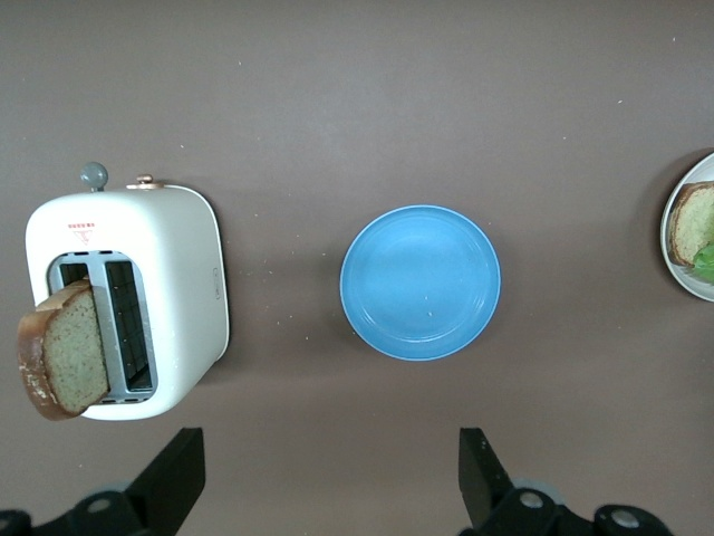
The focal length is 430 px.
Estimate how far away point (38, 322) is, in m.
0.342
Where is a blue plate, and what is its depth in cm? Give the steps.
Location: (420, 279)
Opposite edges: (340, 283), (500, 283)
Apparent size = 500 - 340 = 160 px
Real size ≈ 19.8 cm
Depth = focal length · real size / apparent size = 430 · 19.8 / 160 = 53.2 cm
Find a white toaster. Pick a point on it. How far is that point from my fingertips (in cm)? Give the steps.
Where the fingertips would meet: pixel (333, 436), depth ≈ 16.4 cm
White toaster: pixel (145, 240), depth ≈ 38.8 cm
Forward = object depth - fingertip depth = 38.8 - 16.4 = 22.4 cm
Right of the fingertips ≈ -18.4 cm
Down from the fingertips ≈ -9.1 cm
Distance = √(forward² + right² + down²) = √(22.4² + (-18.4)² + (-9.1)²) = 30.4 cm
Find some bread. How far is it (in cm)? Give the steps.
Location: (60, 354)
Opposite edges: (49, 297), (72, 417)
Apparent size = √((72 - 49)² + (417 - 297)²) = 122 px
Real size ≈ 10.4 cm
Depth = focal length · real size / apparent size = 430 · 10.4 / 122 = 36.7 cm
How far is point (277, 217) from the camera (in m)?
0.542
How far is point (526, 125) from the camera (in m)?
0.519
